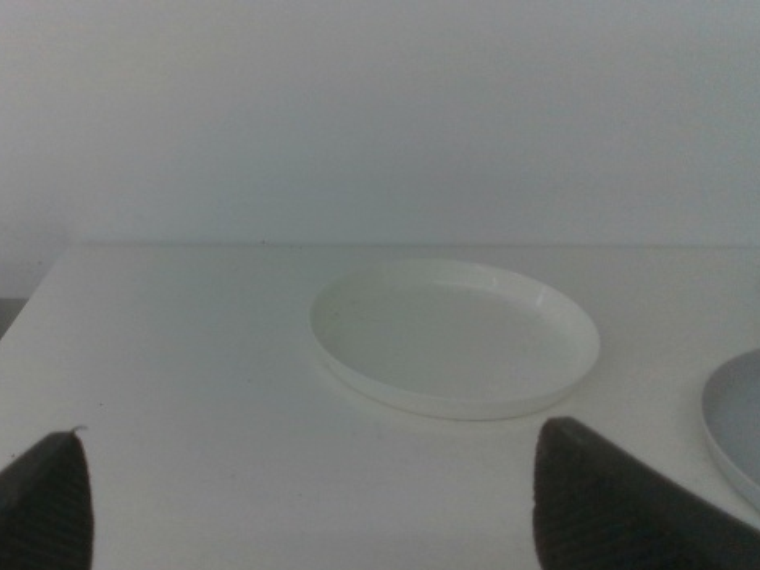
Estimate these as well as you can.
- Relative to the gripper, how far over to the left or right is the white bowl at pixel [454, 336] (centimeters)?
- right: 10.7 cm
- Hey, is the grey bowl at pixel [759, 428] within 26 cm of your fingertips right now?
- no
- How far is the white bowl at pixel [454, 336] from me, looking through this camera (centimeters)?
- 49.0 cm
